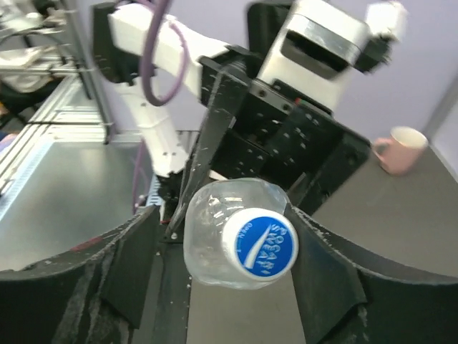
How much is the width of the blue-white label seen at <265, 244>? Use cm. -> 2.3 centimetres.
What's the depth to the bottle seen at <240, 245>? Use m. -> 0.114 metres.
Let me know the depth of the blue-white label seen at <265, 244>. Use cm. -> 11.4 centimetres.
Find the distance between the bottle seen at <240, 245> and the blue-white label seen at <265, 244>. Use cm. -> 1.0 centimetres.
